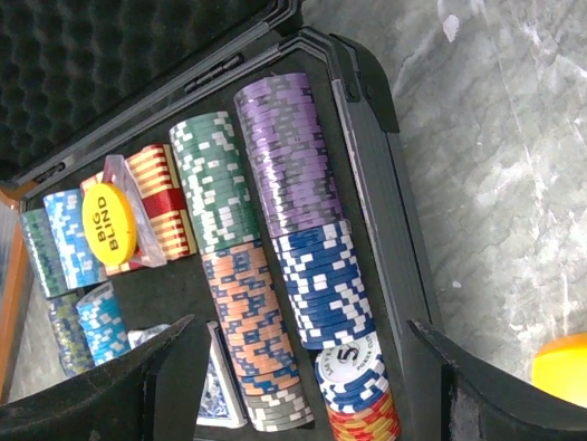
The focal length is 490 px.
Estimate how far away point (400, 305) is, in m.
0.218
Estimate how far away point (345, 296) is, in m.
0.217
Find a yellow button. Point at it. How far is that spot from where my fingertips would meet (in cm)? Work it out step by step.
Where the fingertips would meet: pixel (304, 326), depth ≈ 14.9 cm
Yellow button: pixel (108, 226), depth ≈ 28.5 cm
Forward = object depth - fingertip depth = 28.5 - 14.9 = 13.6 cm
Right of the fingertips ≈ -12.1 cm
Down from the fingertips ≈ -4.2 cm
Straight-line distance = √(forward² + right² + down²) = √(13.6² + (-12.1)² + (-4.2)²) = 18.7 cm
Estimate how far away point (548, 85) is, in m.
0.205
